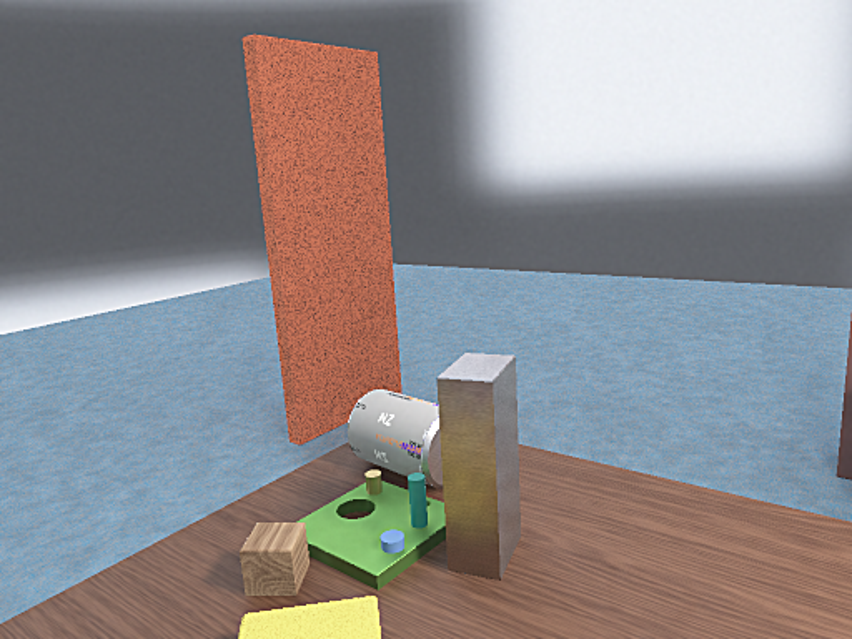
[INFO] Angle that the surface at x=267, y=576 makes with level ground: 90°
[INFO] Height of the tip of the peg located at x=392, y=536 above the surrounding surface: 0.009 m
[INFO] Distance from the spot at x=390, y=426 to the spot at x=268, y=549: 0.180 m
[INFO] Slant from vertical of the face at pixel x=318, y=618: 90°
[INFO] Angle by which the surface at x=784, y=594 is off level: 0°
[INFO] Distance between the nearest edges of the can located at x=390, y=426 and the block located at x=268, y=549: 0.125 m
